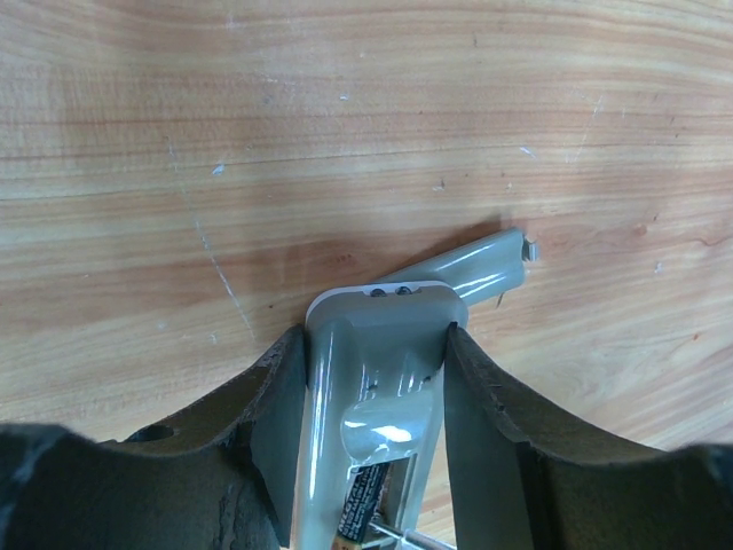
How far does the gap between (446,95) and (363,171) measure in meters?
0.03

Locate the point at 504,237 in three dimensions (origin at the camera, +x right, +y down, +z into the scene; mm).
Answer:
(45, -12, 160)

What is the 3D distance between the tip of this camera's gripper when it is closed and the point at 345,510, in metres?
0.07

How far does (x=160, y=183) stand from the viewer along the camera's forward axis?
11.4cm

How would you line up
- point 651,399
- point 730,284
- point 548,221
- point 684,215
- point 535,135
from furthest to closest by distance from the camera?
point 651,399, point 730,284, point 684,215, point 548,221, point 535,135

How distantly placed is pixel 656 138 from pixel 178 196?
0.17 metres

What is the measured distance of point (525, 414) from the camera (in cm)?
8.4

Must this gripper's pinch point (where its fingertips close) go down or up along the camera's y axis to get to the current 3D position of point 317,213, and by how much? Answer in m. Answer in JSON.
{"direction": "up", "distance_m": 0.035}

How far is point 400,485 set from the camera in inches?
6.74

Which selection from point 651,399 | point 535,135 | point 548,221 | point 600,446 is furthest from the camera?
point 651,399

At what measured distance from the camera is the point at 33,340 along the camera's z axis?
0.12 metres

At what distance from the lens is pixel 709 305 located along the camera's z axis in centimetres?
26.3

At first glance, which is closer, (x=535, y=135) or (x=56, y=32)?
(x=56, y=32)

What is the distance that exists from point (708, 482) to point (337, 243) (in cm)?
11.5

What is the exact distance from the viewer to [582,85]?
15.3cm

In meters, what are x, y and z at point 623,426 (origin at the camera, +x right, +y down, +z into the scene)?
(0.155, 0.091, 0.291)

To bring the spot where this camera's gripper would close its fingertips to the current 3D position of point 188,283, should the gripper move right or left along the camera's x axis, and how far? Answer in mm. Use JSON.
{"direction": "left", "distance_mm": 49}

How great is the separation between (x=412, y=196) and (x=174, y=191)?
65 millimetres

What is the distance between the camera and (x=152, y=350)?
13.4 cm

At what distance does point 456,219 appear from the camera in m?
0.16

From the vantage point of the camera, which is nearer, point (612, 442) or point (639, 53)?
point (612, 442)

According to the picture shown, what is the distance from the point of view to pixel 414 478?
0.560ft

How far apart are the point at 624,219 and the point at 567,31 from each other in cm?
8.5

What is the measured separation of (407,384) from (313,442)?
0.04 metres

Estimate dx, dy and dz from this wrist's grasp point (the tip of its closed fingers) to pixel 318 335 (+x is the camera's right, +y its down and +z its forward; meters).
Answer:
(-0.016, -0.002, -0.013)

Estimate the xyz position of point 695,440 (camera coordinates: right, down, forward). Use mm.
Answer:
(246, 124, 359)
